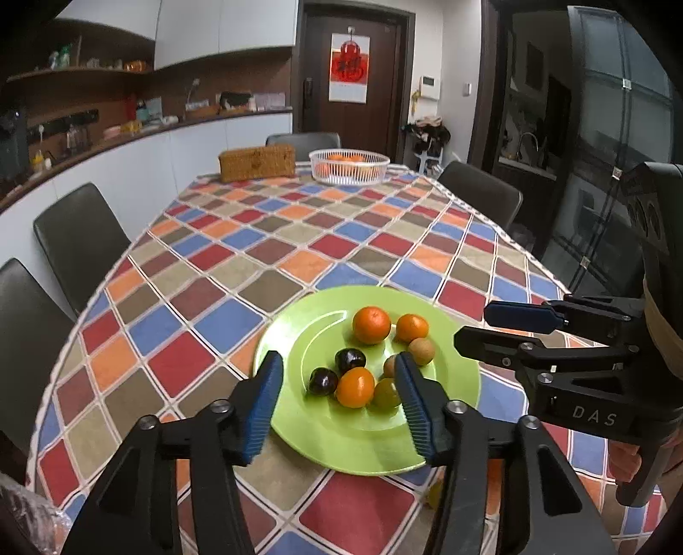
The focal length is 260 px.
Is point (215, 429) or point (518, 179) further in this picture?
point (518, 179)

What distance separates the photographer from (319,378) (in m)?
0.21

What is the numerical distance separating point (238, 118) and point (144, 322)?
5.631ft

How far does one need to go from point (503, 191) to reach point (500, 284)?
14.75 inches

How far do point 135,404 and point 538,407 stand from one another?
0.32 metres

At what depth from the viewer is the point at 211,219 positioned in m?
0.53

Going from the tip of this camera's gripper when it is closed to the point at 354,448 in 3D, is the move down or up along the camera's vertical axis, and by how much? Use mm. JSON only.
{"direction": "down", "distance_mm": 88}

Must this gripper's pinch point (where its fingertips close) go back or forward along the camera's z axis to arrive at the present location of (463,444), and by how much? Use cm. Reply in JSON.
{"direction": "back", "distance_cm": 7.1}

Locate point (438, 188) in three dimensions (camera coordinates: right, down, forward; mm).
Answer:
(333, -340, 790)

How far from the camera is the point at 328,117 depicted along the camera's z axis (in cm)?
192.2

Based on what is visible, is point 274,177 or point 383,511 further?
point 274,177

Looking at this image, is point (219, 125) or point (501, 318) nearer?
point (501, 318)

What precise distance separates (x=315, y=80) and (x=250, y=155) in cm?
163.8

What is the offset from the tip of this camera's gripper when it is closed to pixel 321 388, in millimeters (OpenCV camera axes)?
(-14, 47, 79)

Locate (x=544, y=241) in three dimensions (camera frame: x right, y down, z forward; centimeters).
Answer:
(118.6, -28.2, 115.0)

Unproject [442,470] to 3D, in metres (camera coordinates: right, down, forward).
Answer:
(0.086, 0.150, 0.169)

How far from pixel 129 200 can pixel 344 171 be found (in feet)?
3.64

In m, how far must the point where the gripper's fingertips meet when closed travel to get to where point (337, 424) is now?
0.10

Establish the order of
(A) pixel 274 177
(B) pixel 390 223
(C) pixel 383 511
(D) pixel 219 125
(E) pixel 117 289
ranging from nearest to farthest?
(C) pixel 383 511
(E) pixel 117 289
(B) pixel 390 223
(A) pixel 274 177
(D) pixel 219 125

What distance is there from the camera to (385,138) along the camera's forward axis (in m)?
2.12

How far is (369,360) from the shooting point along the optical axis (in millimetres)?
257

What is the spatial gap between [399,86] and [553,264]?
1.88m

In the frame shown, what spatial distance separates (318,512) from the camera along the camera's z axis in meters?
0.14

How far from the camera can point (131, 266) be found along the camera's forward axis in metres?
0.38

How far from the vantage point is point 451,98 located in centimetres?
157.7

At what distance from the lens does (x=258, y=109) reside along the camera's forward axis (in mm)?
1561

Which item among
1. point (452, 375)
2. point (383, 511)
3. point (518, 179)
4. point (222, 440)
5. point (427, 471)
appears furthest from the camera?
point (518, 179)
